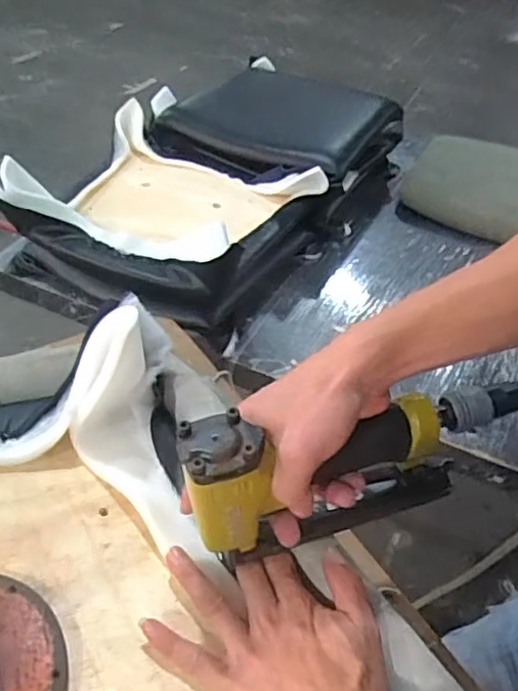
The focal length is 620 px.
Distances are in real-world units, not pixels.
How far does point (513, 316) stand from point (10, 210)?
974mm

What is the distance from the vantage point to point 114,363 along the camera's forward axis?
1.655 feet

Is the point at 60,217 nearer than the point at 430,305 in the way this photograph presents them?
No

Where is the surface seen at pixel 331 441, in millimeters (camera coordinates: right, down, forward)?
(42, 56, 369)

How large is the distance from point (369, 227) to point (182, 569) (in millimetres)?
1139

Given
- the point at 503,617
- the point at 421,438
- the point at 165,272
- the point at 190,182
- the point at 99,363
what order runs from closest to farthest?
the point at 421,438
the point at 99,363
the point at 503,617
the point at 165,272
the point at 190,182

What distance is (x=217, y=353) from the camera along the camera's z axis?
1.105 meters

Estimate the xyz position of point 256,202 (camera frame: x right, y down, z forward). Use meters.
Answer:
(-0.006, -0.292, 1.256)

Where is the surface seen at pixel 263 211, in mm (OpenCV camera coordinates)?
(8, -273, 1260)

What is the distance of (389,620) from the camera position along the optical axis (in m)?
0.423

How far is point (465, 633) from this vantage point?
0.766 meters

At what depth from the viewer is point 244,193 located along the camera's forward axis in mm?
1275

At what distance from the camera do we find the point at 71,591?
0.435 m

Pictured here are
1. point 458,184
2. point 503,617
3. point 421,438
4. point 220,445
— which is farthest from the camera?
point 458,184

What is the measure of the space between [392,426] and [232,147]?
1079 millimetres

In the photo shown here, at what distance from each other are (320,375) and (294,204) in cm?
94.0

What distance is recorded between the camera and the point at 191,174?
1334 millimetres

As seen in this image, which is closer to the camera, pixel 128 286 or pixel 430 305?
pixel 430 305

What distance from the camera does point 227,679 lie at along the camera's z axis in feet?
1.280

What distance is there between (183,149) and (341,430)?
1.153m

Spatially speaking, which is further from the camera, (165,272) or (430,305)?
(165,272)

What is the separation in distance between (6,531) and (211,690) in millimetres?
191

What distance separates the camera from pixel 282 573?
1.452 feet
